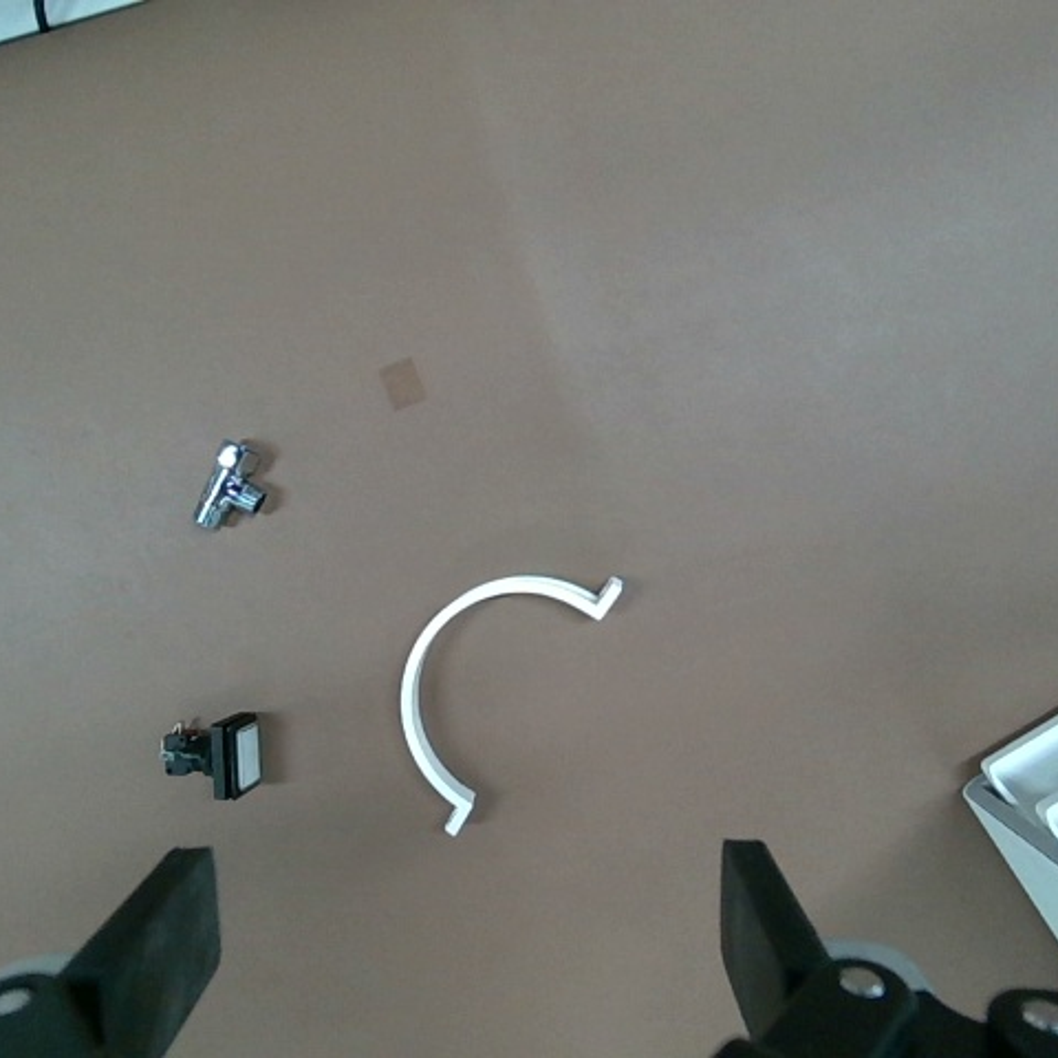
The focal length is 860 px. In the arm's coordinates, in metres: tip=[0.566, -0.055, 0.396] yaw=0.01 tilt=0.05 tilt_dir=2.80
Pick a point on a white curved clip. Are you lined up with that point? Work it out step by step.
White curved clip: at (567, 594)
Spot straight below the gripper: (539, 591)
Error right in the image ≈ 0.018 m
Error up in the image ≈ -0.001 m
Image right, in the arm's axes = (cos(yaw), sin(yaw)) = (cos(0.01), sin(0.01)) = (1.000, 0.010)
Image up, in the arm's axes = (-sin(yaw), cos(yaw)) = (-0.010, 1.000)
Move = error right × image right + error up × image up = 0.018 × (1.000, 0.010) + (-0.001) × (-0.010, 1.000) = (0.018, -0.001) m
Goal = tip + move = (0.566, -0.055) + (0.018, -0.001) = (0.584, -0.056) m
Length of the move = √(0.018² + (-0.001)²) = 0.018 m
Lined up (within 0.02 m)? 0.018 < 0.02, so yes
